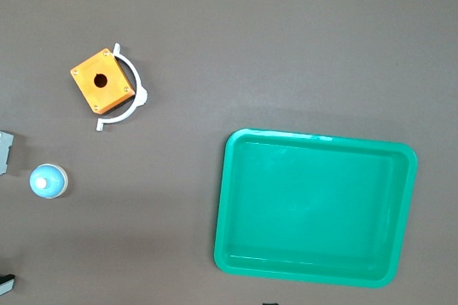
<question>What would you say the width of the green tray is?</question>
<answer>13.0 in</answer>
